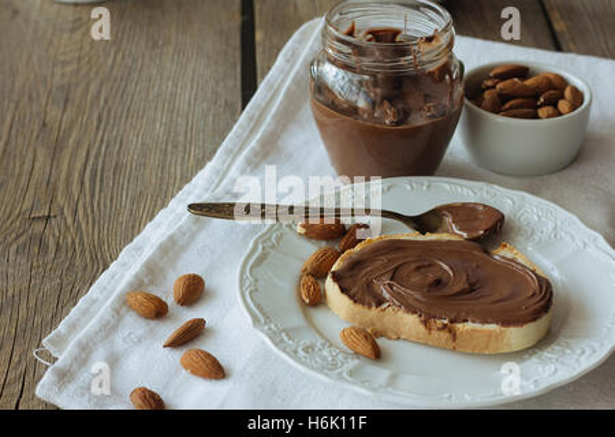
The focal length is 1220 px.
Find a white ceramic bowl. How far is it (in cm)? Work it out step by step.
Pixel: (522, 133)
Edges: (459, 126), (584, 134)
Apparent size = √((584 - 459)² + (134 - 126)²) = 125 px
Physical size ≈ 6.7 cm
Distance = focal length · physical size / apparent size = 1220 · 6.7 / 125 = 65.4 cm
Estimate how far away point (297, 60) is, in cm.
76.4
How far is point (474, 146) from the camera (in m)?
0.665
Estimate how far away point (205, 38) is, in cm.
83.1
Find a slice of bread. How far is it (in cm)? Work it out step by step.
Pixel: (435, 327)
Edges: (325, 297), (547, 329)
Apparent size = √((547 - 325)² + (329 - 297)²) = 224 px
Physical size ≈ 9.7 cm
Distance = focal length · physical size / apparent size = 1220 · 9.7 / 224 = 52.8 cm
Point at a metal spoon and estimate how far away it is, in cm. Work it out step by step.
Pixel: (425, 221)
Edges: (187, 208), (502, 221)
Apparent size = √((502 - 187)² + (221 - 208)²) = 315 px
Physical size ≈ 15.6 cm
Distance = focal length · physical size / apparent size = 1220 · 15.6 / 315 = 60.4 cm
